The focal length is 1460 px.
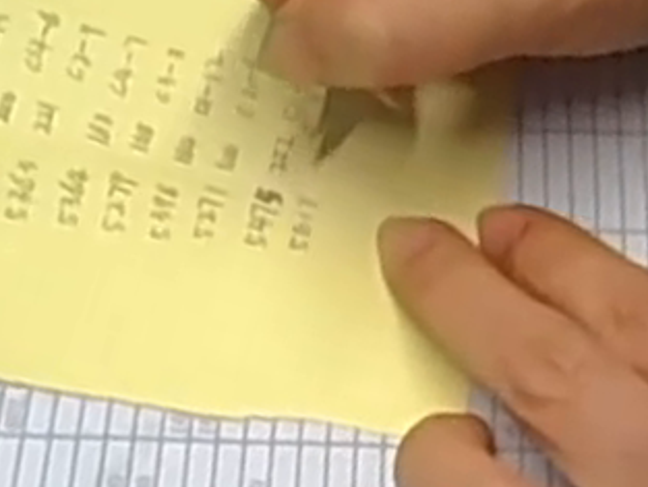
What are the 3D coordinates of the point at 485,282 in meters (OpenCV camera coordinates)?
(0.026, 0.006, 0.239)

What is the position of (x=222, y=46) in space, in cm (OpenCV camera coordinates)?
(-2.0, -3.8, 28.4)

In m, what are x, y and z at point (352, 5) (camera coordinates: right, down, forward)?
(0.004, -0.037, 0.224)

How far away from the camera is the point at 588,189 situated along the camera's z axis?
10.56 inches

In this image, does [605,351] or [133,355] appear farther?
[133,355]

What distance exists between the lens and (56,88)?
11.06 inches

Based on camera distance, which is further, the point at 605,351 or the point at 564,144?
the point at 564,144

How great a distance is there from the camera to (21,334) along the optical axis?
263 mm

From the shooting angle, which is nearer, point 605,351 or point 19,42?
point 605,351

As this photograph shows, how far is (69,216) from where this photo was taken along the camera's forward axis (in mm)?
271

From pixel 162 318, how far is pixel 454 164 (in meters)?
0.06

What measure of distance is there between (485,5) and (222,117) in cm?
7.4

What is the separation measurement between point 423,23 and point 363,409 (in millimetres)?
70

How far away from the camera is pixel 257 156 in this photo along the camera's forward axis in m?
0.27

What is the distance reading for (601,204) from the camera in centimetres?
26.7

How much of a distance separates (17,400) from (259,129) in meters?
0.07

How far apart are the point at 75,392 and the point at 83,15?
7.6 cm

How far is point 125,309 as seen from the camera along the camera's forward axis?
26.4 centimetres

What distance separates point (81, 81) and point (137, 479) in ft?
0.26

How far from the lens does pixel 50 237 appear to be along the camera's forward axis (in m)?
0.27

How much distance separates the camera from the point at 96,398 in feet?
0.85
